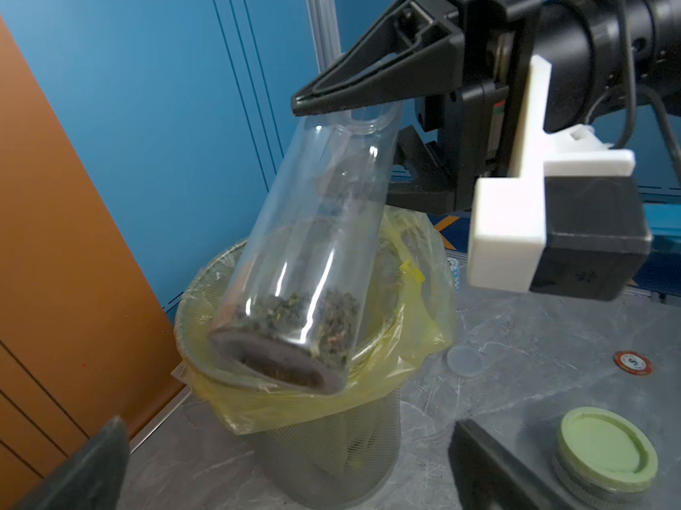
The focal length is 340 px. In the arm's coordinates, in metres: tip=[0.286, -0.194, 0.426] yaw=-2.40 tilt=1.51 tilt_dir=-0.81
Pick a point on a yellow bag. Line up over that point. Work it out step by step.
Yellow bag: at (410, 302)
Spot straight below the gripper: below the image
Gap right in the image ≈ 0.077 m
Gap up in the image ≈ 0.172 m
Image right, in the arm's axes = (cos(yaw), sin(yaw)) = (cos(-2.40), sin(-2.40)) = (-0.737, -0.675)
Image up, in the arm's axes = (-sin(yaw), cos(yaw)) = (0.675, -0.737)
Move = gap right × image right + gap up × image up = 0.077 × (-0.737, -0.675) + 0.172 × (0.675, -0.737) = (0.059, -0.179) m
Target = tip + move = (0.286, -0.194) + (0.059, -0.179) = (0.345, -0.373) m
Length of the move = √(0.059² + (-0.179)²) = 0.188 m
Already lined up (within 0.02 m)? 0.188 ≥ 0.02, so no
